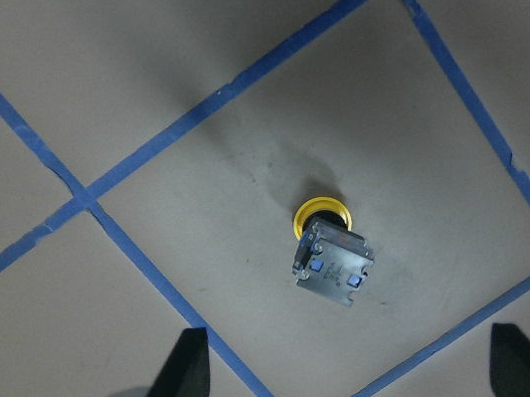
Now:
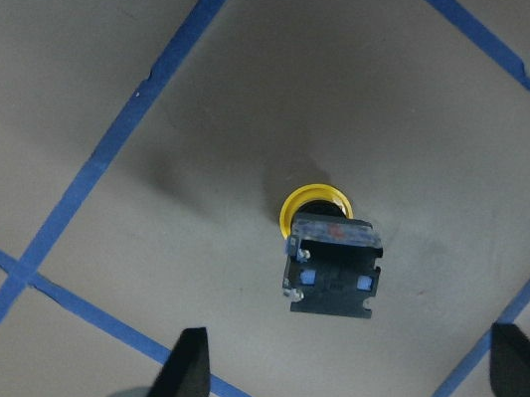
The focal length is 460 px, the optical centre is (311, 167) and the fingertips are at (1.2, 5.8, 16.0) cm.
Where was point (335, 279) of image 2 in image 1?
[334, 272]
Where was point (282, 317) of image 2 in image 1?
[273, 291]
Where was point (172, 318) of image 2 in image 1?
[188, 267]
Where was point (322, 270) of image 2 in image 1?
[327, 262]
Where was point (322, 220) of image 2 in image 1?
[334, 228]
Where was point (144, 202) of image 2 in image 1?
[197, 174]
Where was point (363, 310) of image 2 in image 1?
[347, 300]
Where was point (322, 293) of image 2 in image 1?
[322, 279]
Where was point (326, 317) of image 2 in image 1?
[318, 298]
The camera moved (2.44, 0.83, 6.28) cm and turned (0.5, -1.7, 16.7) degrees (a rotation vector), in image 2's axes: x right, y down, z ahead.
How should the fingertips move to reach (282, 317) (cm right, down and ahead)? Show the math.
In image 1: (273, 291)
Lens distortion: small
Without the rotation = (273, 291) rotated by (-0.5, 1.7, -16.7) degrees = (324, 299)
Disparity in x = 324 - 282 = 42 px
Pixels from centre = 324 - 311 = 13 px
Depth = (focal length * move right - pixels from centre * move ahead) / disparity = (460 * 2.44 - 13 * 6.28) / 42 = (1122.4 - 81.64) / 42 = 1040.76 / 42 = 24.8 cm
Right of the camera = (x - centre x) * depth / focal length = (282 - 311) * 24.8 / 460 = -1.6 cm
Down from the camera = (y - centre y) * depth / focal length = (317 - 167) * 24.8 / 460 = 8.1 cm
From the fingertips = (right, down, depth) - fingertips = (-1.6, 8.1, 24.8) - (1.2, 5.8, 16.0) = (-2.8, 2.3, 8.8) cm
Would closing now pinch that exact spot? no
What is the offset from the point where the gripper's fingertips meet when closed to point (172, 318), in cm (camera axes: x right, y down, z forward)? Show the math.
In image 1: (188, 267)
Lens distortion: small
Without the rotation = (188, 267) rotated by (-0.5, 1.7, -16.7) degrees = (236, 300)
Disparity in x = 236 - 172 = 64 px
Pixels from centre = 236 - 311 = -75 px
Depth = (focal length * move right - pixels from centre * move ahead) / disparity = (460 * 2.44 - (-75) * 6.28) / 64 = (1122.4 - (-471)) / 64 = 1593.4 / 64 = 24.9 cm
Right of the camera = (x - centre x) * depth / focal length = (172 - 311) * 24.9 / 460 = -7.5 cm
Down from the camera = (y - centre y) * depth / focal length = (318 - 167) * 24.9 / 460 = 8.2 cm
From the fingertips = (right, down, depth) - fingertips = (-7.5, 8.2, 24.9) - (1.2, 5.8, 16.0) = (-8.7, 2.4, 8.9) cm
Would closing now pinch that exact spot? no
